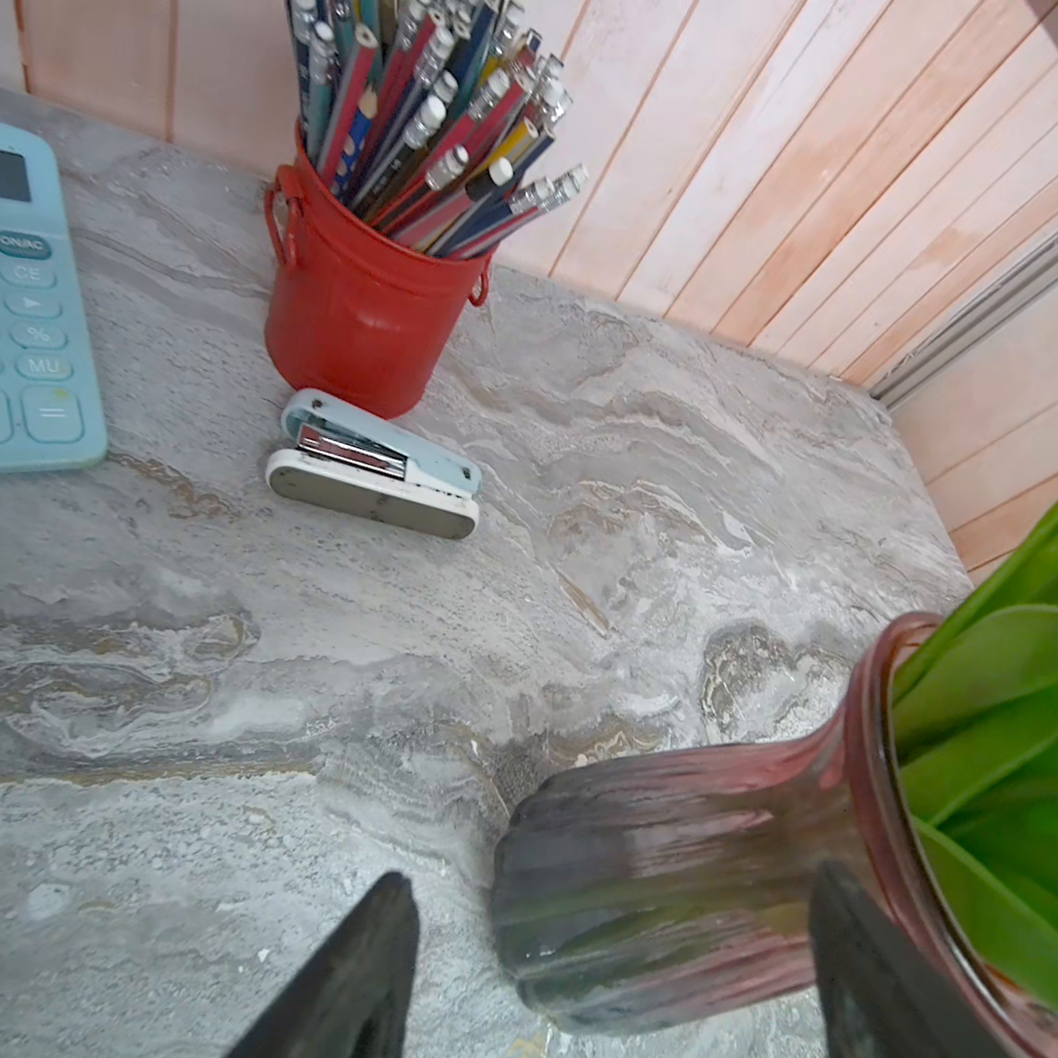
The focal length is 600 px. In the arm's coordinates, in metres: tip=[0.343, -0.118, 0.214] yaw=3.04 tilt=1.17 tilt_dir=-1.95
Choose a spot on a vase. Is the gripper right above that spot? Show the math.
Vase: pixel (662, 885)
Where the gripper would land: (338, 961)
Gap right in the image ~ 0.073 m
Gap up in the image ~ 0.015 m
Image right, in the arm's axes = (cos(yaw), sin(yaw)) = (cos(3.04), sin(3.04)) = (-0.995, 0.101)
Image up, in the arm's axes = (-sin(yaw), cos(yaw)) = (-0.101, -0.995)
Move = gap right * image right + gap up * image up = 0.073 * (-0.995, 0.101) + 0.015 * (-0.101, -0.995) = (-0.074, -0.008) m
New position = tip + move = (0.343, -0.118) + (-0.074, -0.008) = (0.269, -0.126) m
Distance to move = sqrt((-0.074)**2 + (-0.008)**2) = 0.074 m
Lined up (within 0.02 m)? 0.074 >= 0.02, so no
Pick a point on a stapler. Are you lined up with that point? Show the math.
Stapler: pixel (374, 464)
Where the gripper would land: (338, 961)
Gap right in the image ~ -0.039 m, ignoring height (the point only appears right of the landing spot because of the viewpoint)
Gap up in the image ~ 0.196 m
Image right, in the arm's axes = (cos(yaw), sin(yaw)) = (cos(3.04), sin(3.04)) = (-0.995, 0.101)
Image up, in the arm's axes = (-sin(yaw), cos(yaw)) = (-0.101, -0.995)
Move = gap right * image right + gap up * image up = -0.039 * (-0.995, 0.101) + 0.196 * (-0.101, -0.995) = (0.019, -0.199) m
New position = tip + move = (0.343, -0.118) + (0.019, -0.199) = (0.362, -0.317) m
Distance to move = sqrt(0.019**2 + (-0.199)**2) = 0.200 m
Lined up (within 0.02 m)? 0.200 >= 0.02, so no
